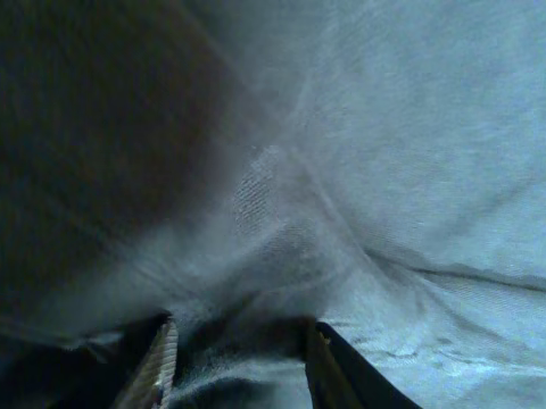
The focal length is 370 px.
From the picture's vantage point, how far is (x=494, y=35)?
0.337ft

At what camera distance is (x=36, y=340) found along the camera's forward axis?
8.5 cm

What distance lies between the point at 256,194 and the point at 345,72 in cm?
3.7

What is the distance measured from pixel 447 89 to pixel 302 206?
1.99 inches

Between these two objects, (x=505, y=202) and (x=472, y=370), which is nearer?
(x=505, y=202)

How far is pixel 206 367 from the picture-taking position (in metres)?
0.106

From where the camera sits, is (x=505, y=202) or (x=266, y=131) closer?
(x=266, y=131)

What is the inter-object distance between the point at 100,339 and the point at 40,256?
0.090 ft

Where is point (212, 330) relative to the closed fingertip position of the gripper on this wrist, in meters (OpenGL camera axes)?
(-0.009, -0.001, -0.008)

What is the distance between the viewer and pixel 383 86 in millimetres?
96

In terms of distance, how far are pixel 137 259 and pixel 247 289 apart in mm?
31

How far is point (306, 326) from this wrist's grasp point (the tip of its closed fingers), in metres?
0.028

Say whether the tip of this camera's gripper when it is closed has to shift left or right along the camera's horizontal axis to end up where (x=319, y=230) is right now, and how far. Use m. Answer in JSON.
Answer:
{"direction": "right", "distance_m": 0.021}

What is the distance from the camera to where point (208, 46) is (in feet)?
0.252

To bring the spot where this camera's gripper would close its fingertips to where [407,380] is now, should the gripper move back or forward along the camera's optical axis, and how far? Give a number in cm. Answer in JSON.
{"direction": "forward", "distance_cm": 4.9}

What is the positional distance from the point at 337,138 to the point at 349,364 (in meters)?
0.054

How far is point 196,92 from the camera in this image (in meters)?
0.079

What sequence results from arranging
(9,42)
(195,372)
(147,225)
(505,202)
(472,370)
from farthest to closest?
1. (472,370)
2. (505,202)
3. (195,372)
4. (147,225)
5. (9,42)

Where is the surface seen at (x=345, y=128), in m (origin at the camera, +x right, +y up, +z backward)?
(0.018, 0.019, -0.096)

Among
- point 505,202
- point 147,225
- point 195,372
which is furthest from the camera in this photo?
point 505,202

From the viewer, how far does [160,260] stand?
90mm

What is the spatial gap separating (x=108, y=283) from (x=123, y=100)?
4.4 cm

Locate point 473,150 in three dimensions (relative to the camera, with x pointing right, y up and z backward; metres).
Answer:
(0.060, 0.016, -0.115)

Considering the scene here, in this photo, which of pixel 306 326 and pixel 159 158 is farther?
pixel 306 326

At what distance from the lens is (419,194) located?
11.3 centimetres

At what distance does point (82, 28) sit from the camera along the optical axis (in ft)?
0.221

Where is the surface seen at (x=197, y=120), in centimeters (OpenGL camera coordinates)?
(-1.7, 1.9, -8.1)
